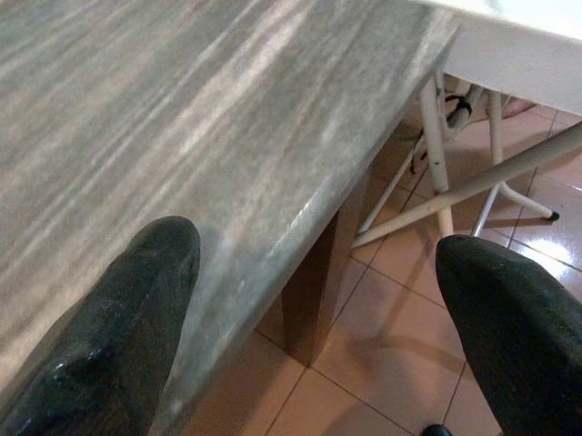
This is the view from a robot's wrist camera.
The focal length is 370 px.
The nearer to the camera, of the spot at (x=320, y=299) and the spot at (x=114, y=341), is the spot at (x=114, y=341).
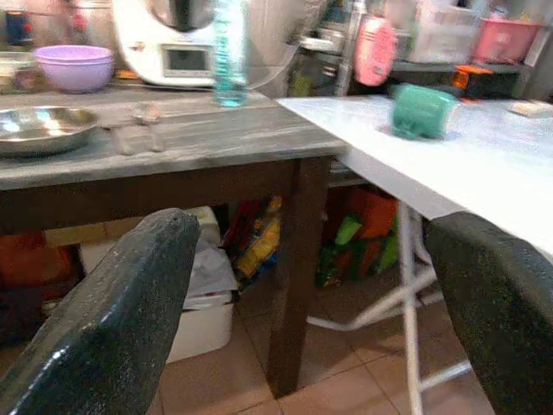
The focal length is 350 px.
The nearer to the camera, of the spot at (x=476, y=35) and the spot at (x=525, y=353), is the spot at (x=525, y=353).
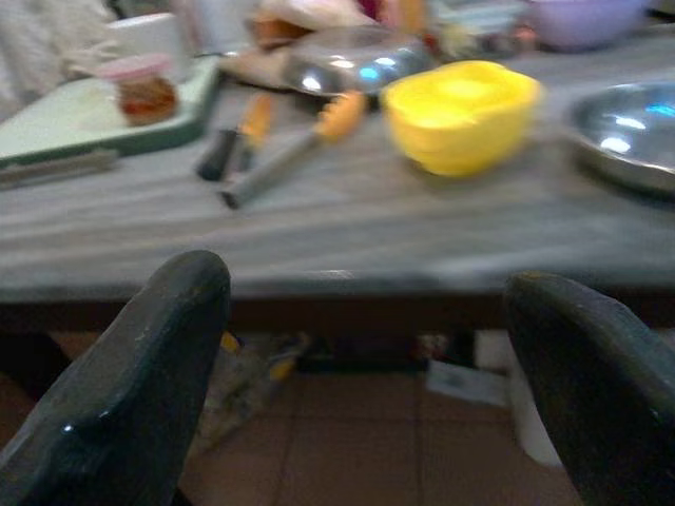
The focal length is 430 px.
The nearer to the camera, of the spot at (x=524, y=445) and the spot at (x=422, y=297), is the spot at (x=422, y=297).
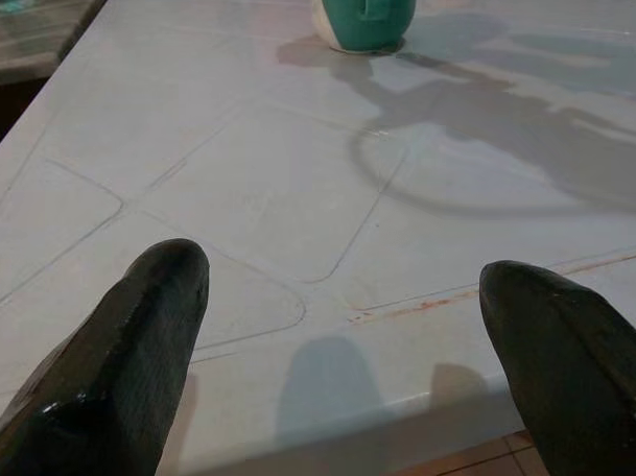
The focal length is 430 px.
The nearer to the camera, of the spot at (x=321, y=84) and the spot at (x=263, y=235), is the spot at (x=263, y=235).
